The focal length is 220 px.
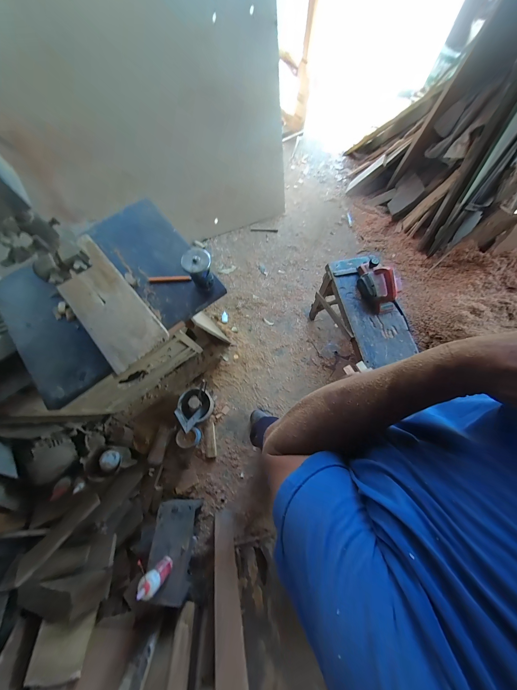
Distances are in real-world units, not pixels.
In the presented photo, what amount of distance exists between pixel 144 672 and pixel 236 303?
1.913 m

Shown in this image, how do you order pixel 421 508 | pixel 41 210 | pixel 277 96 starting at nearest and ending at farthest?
pixel 421 508 < pixel 41 210 < pixel 277 96

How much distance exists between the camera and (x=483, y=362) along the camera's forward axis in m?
0.155

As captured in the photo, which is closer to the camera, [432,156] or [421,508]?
[421,508]

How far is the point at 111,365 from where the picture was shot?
0.623 m

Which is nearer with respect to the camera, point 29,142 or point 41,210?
point 29,142

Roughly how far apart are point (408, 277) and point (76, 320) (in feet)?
6.351

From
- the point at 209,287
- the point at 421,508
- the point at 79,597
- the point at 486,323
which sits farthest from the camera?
the point at 486,323

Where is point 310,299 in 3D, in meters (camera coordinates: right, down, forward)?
(0.405, -0.353, 1.747)

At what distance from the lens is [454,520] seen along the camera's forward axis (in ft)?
0.463

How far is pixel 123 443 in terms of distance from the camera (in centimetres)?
130.2

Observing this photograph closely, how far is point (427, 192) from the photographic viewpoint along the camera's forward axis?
165.1 centimetres

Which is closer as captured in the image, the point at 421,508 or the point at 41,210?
the point at 421,508

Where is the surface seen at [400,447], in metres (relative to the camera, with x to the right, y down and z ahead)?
(0.130, 0.095, 0.206)

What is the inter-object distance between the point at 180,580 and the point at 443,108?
3059 millimetres

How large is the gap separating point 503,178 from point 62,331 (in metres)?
2.137

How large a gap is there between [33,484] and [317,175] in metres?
3.047

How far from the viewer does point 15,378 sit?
74.9cm

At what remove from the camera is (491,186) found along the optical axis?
1220mm

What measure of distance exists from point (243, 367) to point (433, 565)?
1.438m

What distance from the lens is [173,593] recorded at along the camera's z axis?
41.70 inches

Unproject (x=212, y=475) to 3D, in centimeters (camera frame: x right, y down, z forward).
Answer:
(-27.9, 78.7, 134.9)

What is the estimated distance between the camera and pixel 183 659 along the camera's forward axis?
1133mm
